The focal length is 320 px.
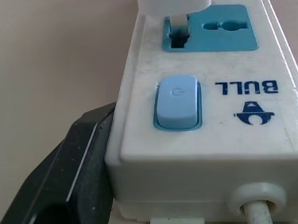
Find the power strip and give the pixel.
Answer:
(242,113)

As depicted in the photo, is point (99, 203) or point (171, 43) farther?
point (171, 43)

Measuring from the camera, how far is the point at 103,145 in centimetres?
8.2

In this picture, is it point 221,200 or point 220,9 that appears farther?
point 220,9

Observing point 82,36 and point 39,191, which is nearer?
point 39,191

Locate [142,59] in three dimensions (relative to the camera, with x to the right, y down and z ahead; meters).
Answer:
(-0.002, -0.018, 0.107)

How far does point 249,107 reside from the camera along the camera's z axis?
3.34 inches

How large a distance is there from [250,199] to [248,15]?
0.074 m

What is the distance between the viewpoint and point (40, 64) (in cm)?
16.7

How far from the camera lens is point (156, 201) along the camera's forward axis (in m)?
0.089

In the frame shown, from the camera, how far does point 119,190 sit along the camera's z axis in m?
0.087

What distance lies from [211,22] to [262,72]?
1.37 inches

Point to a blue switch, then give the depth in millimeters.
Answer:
(177, 103), 85 millimeters

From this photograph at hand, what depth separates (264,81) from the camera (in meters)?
0.092

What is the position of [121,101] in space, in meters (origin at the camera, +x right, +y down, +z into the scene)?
(-0.008, -0.003, 0.094)

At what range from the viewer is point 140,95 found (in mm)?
94

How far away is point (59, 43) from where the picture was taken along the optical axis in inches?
7.06
